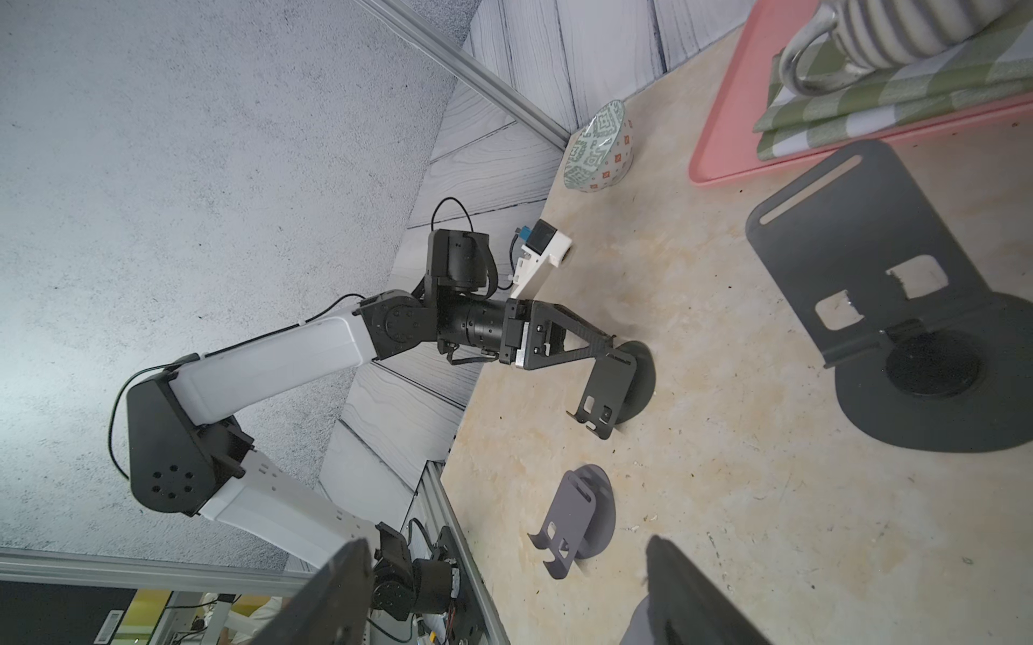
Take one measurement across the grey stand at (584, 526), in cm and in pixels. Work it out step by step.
Actual size ≈ 6.7 cm
Edge pixels: (550, 506), (609, 541)
Apparent size = √((609 - 550)² + (541 - 506)²) = 69 px
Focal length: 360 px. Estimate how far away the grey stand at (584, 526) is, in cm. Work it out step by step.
Depth = focal length · actual size / apparent size = 360 · 6.7 / 69 = 35.0 cm
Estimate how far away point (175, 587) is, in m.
0.615
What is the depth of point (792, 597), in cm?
20.9
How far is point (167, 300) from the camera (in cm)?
57.9
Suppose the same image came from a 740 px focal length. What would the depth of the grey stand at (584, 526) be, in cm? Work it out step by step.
Depth = focal length · actual size / apparent size = 740 · 6.7 / 69 = 71.9 cm
